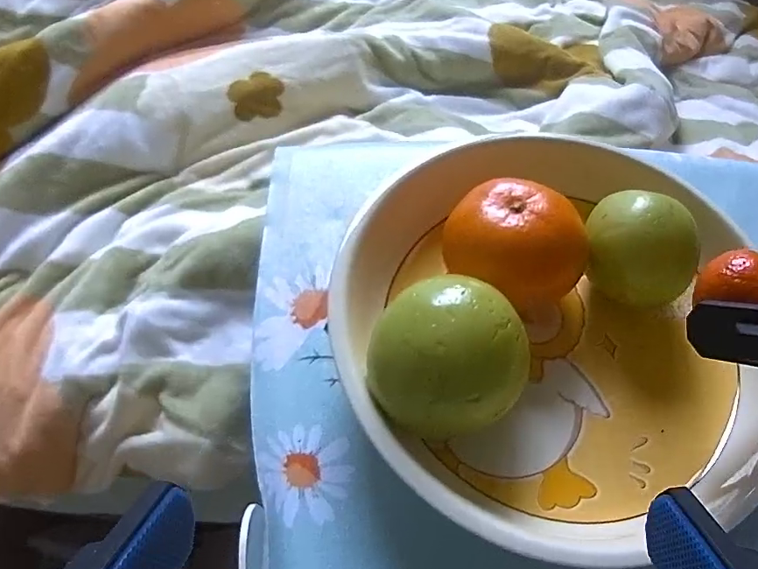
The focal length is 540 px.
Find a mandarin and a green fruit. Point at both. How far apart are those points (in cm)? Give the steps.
Mandarin: at (511, 234), depth ≈ 19.4 cm
Green fruit: at (448, 348), depth ≈ 16.2 cm
Offset in the image plane ≈ 4.8 cm
Depth offset = 19.4 − 16.2 = 3.2 cm
Straight-line distance = √(offset in the image plane² + depth offset²) = √(4.8² + 3.2²) = 5.8 cm
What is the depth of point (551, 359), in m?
0.218
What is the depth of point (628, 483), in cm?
19.0
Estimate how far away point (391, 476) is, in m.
0.196
